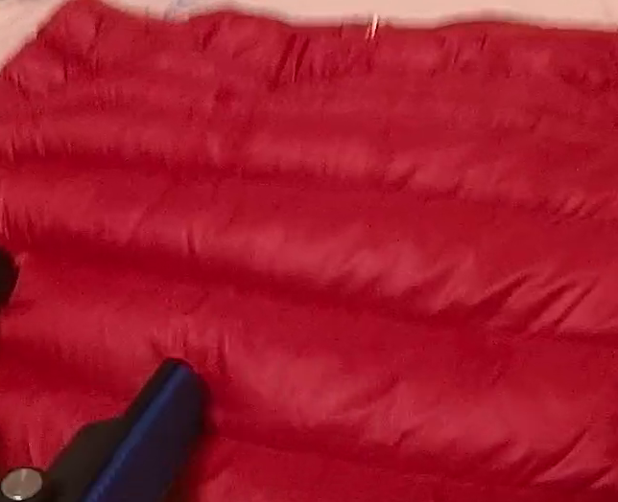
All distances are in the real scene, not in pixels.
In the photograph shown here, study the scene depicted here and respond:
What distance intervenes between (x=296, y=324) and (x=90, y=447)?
0.054 metres

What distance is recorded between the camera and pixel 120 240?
0.152 m

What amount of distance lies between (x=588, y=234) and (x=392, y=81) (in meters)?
0.102

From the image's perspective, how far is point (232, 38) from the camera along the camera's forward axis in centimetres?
24.8

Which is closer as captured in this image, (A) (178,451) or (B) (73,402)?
(A) (178,451)

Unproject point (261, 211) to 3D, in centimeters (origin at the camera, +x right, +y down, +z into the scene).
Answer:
(-1.2, -1.0, 14.6)

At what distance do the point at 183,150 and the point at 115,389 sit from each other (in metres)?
0.072

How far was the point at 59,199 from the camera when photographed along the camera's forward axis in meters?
0.168

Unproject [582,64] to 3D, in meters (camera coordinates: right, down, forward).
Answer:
(0.107, -0.074, 0.207)

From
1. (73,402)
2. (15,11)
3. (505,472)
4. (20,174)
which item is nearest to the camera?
(505,472)

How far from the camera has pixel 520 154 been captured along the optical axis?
148mm

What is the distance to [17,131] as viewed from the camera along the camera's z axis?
20.6cm

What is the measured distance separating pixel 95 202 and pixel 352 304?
8.2 cm

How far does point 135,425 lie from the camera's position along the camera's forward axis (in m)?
0.096

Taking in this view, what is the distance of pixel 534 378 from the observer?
11.1 centimetres

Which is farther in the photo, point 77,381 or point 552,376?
point 77,381

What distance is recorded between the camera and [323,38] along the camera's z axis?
0.804ft

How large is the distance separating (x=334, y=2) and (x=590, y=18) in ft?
0.681

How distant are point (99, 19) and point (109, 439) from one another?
288mm

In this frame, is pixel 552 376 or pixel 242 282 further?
pixel 242 282

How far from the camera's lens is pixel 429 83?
0.654 ft

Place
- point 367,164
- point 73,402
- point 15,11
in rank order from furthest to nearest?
point 15,11 > point 367,164 > point 73,402

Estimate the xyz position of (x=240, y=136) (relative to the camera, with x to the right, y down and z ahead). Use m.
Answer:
(-0.020, -0.033, 0.169)
